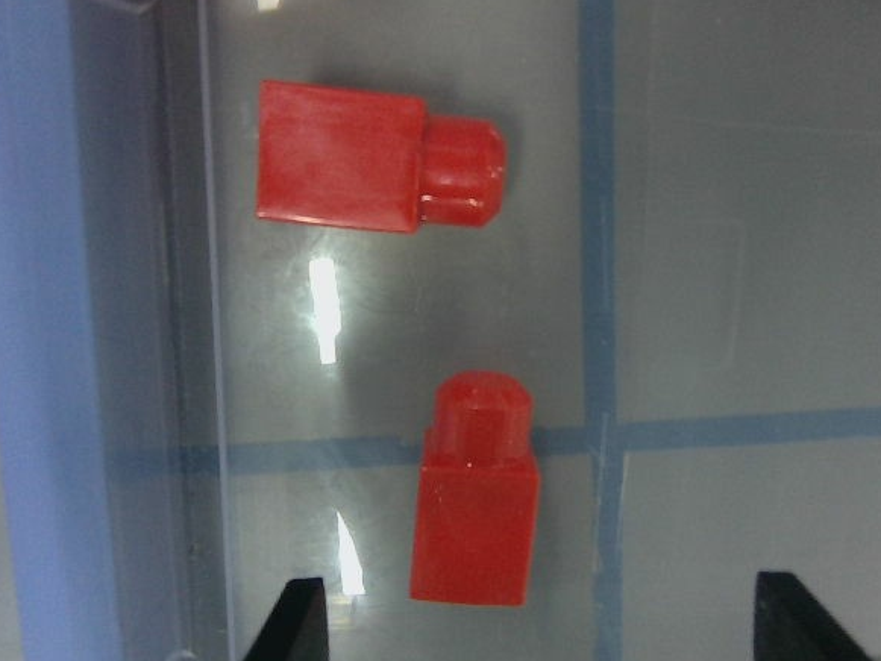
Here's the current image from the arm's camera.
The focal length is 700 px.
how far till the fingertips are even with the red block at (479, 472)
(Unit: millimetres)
approx. 23 mm
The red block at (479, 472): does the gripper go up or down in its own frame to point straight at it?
up
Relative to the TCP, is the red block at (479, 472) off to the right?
no
